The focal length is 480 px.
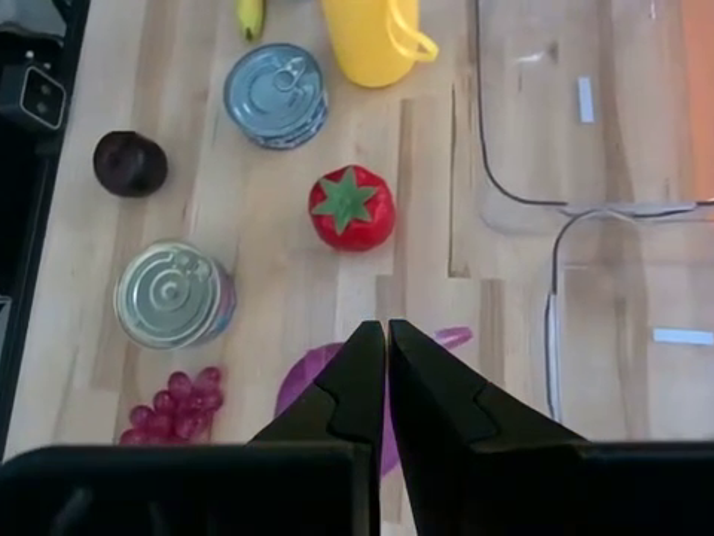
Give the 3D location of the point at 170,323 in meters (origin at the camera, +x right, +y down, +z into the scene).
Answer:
(-0.140, 0.042, 0.361)

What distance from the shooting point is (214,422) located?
383mm

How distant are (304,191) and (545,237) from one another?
0.651 ft

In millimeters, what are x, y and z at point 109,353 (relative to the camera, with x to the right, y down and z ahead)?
(-210, 72, 404)

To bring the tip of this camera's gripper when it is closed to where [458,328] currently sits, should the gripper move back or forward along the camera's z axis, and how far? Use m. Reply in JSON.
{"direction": "forward", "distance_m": 0.265}

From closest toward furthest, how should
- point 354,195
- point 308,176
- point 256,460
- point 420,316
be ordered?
1. point 256,460
2. point 354,195
3. point 420,316
4. point 308,176

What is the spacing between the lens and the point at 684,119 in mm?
384

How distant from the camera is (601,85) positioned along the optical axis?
0.40 meters

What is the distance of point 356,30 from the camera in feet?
1.14

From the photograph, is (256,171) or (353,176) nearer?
(353,176)

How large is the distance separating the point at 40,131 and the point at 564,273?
0.47 metres

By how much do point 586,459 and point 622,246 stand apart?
1.265 feet

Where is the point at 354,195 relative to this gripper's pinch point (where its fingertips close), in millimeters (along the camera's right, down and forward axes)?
(-10, -68, 232)

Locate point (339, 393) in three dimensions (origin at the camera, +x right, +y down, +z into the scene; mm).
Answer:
(-3, 18, 70)

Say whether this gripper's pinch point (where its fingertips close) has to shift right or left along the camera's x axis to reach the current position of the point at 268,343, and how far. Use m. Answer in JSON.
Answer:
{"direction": "left", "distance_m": 0.080}

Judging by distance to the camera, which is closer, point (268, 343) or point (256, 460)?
point (256, 460)

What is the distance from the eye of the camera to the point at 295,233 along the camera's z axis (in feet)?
1.33

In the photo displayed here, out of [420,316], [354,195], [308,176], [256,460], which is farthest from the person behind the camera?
[308,176]

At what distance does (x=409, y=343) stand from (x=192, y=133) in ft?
1.32

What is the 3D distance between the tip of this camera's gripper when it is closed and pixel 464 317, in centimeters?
27.7

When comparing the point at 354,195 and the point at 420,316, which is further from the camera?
the point at 420,316

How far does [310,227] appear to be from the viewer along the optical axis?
40.4 centimetres

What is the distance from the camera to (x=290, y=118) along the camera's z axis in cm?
39.5

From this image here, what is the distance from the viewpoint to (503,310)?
1.225 ft

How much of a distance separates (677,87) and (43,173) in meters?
0.56

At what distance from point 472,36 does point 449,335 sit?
259mm

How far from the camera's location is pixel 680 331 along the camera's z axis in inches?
13.97
